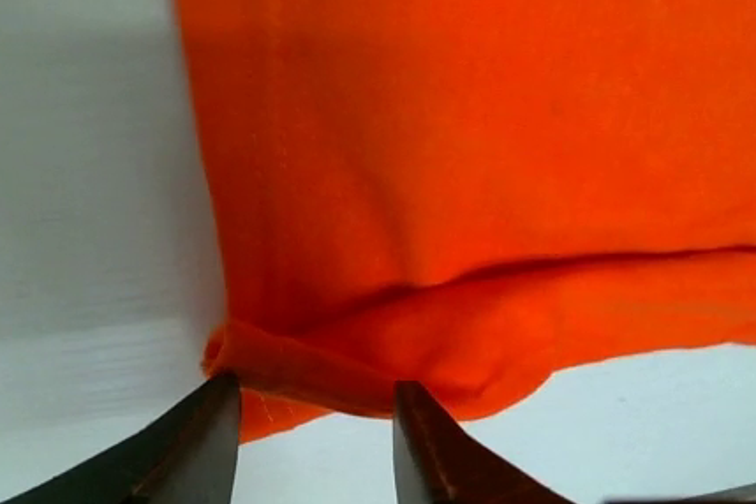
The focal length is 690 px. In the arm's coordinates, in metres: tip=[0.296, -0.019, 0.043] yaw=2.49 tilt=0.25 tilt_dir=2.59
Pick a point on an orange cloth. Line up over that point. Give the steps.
Orange cloth: at (529, 133)
Going straight down, the gripper lands at: (285, 296)
Error right in the picture ≈ 0.056 m
Error up in the picture ≈ 0.037 m
Picture right, in the arm's axes = (cos(yaw), sin(yaw)) = (cos(2.49), sin(2.49)) = (-0.795, 0.606)
Picture up, in the arm's axes = (-sin(yaw), cos(yaw)) = (-0.606, -0.795)
Move = error right × picture right + error up × picture up = 0.056 × (-0.795, 0.606) + 0.037 × (-0.606, -0.795) = (-0.067, 0.005) m
Goal = tip + move = (0.296, -0.019) + (-0.067, 0.005) = (0.229, -0.014) m
Distance to move = √((-0.067)² + 0.005²) = 0.067 m
Already lined up (within 0.02 m)? 0.067 ≥ 0.02, so no
